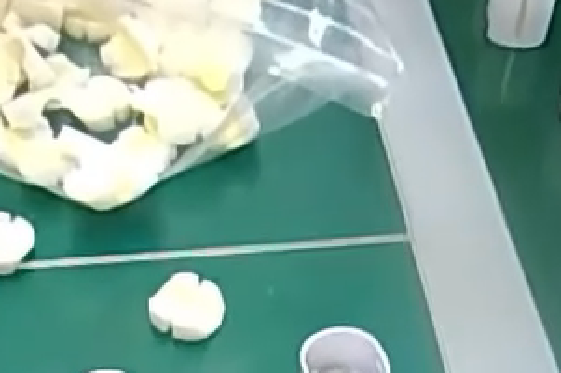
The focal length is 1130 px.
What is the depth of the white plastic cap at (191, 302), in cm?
42.4
